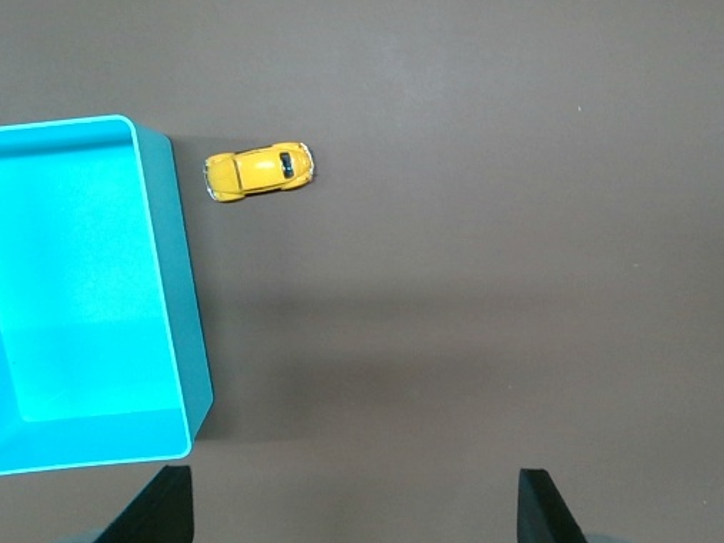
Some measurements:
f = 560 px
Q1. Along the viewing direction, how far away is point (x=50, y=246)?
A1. 607mm

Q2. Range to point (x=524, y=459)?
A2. 633mm

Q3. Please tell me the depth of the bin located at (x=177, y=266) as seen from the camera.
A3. 542mm

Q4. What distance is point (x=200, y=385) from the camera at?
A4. 580mm

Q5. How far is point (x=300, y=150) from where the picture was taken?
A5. 566mm

